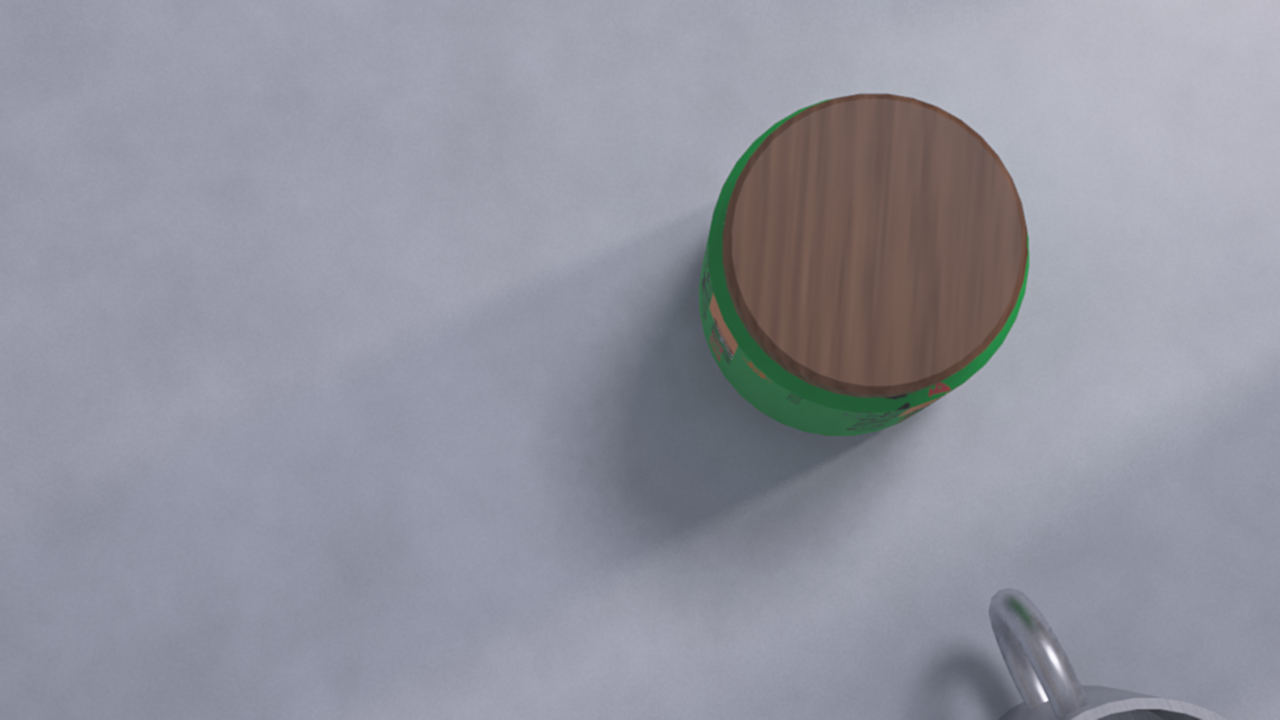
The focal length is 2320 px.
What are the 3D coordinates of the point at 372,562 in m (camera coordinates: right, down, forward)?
(-0.083, 0.063, 0.720)

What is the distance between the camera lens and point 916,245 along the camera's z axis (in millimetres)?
610

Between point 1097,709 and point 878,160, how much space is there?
0.16 metres

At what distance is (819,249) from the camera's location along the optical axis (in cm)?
61.0

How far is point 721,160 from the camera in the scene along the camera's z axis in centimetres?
73.3

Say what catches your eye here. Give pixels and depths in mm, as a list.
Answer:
- jar [862,263]: 609 mm

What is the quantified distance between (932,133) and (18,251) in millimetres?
298

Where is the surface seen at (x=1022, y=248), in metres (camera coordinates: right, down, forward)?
(0.101, -0.029, 0.610)

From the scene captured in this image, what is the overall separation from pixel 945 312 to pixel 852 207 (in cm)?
3.7

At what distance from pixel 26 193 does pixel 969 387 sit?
0.993 ft

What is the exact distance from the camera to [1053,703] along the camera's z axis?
64.3 cm

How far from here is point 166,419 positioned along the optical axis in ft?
2.38

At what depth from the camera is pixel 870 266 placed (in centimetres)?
60.9

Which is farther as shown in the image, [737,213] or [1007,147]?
[1007,147]

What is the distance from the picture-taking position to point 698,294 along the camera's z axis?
728mm

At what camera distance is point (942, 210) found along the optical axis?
61.1cm

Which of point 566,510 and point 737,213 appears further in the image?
point 566,510
